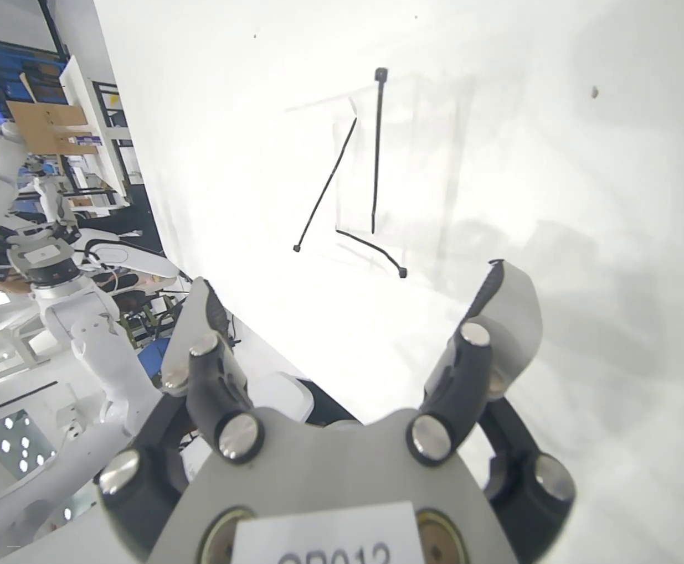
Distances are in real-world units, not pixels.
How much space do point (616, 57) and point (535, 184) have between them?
0.047 m

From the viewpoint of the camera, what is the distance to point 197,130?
338mm

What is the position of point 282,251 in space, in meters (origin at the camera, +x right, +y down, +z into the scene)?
(-0.068, -0.038, 0.293)

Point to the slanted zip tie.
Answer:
[325,184]

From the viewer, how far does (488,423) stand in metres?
0.086

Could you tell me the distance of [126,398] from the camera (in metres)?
0.635

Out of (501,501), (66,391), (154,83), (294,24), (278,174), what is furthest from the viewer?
(66,391)

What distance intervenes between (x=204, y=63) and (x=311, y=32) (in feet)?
0.603

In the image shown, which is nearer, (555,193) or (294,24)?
(555,193)

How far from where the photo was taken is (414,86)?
0.126 meters

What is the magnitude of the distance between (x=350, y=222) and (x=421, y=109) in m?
0.093

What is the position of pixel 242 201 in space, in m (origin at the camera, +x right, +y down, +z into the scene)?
(-0.131, -0.108, 0.327)

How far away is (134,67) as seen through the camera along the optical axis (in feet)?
1.308

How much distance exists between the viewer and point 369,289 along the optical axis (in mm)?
208

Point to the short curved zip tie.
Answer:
(368,244)

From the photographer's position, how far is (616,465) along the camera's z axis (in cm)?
12.0

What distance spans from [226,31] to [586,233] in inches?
12.92

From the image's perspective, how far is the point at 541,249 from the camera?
0.365 feet

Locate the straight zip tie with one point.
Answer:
(377, 153)

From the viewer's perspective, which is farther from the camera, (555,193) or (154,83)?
(154,83)
